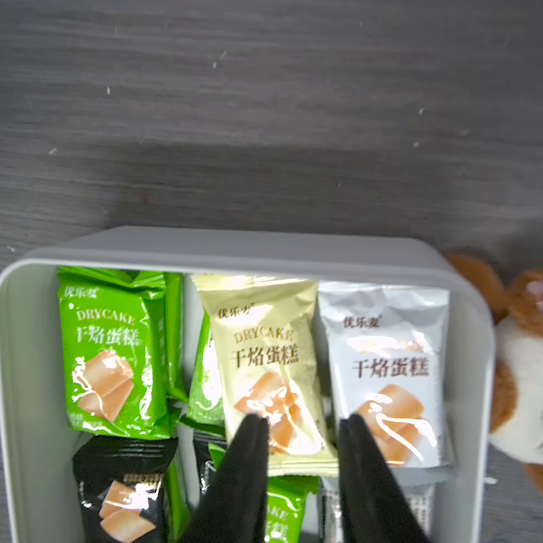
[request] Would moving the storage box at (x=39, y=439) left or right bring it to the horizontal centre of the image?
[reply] right
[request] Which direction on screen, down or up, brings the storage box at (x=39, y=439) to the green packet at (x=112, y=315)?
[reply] up
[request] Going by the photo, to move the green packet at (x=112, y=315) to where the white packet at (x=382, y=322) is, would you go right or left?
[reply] right
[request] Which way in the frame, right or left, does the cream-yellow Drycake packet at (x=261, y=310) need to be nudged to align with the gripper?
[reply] right
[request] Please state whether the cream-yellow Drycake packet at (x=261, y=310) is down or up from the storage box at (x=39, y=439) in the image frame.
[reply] up
